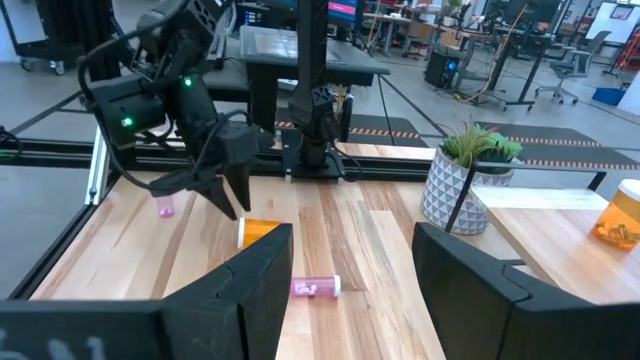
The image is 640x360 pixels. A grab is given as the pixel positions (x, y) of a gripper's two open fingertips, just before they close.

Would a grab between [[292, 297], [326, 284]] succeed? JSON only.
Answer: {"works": false, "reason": "finger_hits_object"}

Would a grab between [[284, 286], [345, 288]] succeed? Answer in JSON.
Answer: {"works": true}

